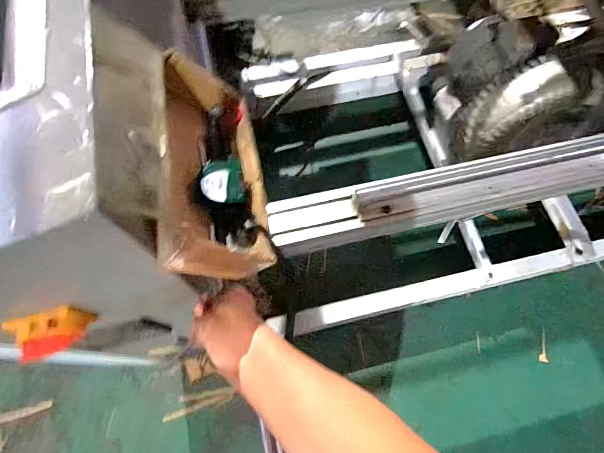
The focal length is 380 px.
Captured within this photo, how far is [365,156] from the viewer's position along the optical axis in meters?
1.63

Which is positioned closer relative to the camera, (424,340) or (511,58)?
(511,58)

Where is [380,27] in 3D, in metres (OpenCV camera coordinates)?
(0.376, -0.947, 1.825)

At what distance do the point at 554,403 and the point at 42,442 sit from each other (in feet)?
5.17

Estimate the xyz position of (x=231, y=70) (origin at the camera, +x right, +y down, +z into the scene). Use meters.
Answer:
(-0.252, -0.555, 1.364)

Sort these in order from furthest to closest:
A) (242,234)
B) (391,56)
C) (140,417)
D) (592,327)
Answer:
(391,56) → (592,327) → (140,417) → (242,234)

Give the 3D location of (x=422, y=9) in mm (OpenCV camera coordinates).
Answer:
(578, -1041, 1839)

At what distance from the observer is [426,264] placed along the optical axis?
1.24 meters

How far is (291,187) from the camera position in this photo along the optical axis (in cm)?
151.0

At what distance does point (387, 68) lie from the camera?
152.0cm

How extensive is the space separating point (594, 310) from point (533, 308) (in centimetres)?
24.1

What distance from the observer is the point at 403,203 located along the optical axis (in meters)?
0.68

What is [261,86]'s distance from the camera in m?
1.44

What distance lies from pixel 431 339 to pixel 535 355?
13.74 inches

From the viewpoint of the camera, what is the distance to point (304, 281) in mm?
1183

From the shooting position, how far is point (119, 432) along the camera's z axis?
1.16 m

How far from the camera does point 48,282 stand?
1.320 feet

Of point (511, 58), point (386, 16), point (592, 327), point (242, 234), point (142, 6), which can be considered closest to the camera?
point (242, 234)

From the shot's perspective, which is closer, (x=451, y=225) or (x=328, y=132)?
(x=451, y=225)

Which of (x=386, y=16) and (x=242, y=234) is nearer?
(x=242, y=234)

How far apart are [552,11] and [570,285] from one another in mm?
866

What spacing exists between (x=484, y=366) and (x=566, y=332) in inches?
12.43

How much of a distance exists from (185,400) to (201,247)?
1017mm
